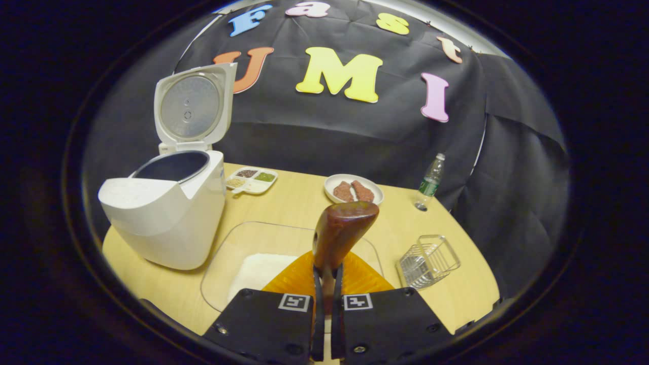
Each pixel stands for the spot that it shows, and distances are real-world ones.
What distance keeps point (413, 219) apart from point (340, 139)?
47.6cm

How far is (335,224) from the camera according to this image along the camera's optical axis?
0.078 metres

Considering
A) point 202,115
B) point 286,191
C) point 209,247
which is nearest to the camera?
point 209,247

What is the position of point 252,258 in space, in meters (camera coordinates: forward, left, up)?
(0.263, 0.142, -0.166)

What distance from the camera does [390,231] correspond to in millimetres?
396

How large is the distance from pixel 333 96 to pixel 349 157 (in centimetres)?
32.7

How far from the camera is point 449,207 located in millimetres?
872

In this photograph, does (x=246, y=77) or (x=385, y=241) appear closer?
(x=385, y=241)

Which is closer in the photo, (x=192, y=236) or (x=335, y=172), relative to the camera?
(x=192, y=236)

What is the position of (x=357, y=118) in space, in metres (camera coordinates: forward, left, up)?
(0.662, -0.146, 0.322)

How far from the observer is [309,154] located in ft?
2.370

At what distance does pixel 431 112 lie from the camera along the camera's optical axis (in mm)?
628

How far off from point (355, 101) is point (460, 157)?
72.9 centimetres

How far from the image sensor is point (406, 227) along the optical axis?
41.6cm

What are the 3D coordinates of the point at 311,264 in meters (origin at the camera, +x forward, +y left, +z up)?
(0.111, 0.010, -0.071)

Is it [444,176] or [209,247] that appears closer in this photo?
[209,247]

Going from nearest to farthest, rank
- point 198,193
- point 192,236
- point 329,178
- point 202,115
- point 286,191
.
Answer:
1. point 192,236
2. point 198,193
3. point 202,115
4. point 286,191
5. point 329,178

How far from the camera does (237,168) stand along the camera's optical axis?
603mm

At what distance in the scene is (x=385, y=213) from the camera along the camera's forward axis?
0.473 meters

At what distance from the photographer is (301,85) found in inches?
23.27

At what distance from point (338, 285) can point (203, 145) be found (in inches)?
16.98

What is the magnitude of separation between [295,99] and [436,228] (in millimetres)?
783

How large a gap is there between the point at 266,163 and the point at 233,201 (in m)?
0.358
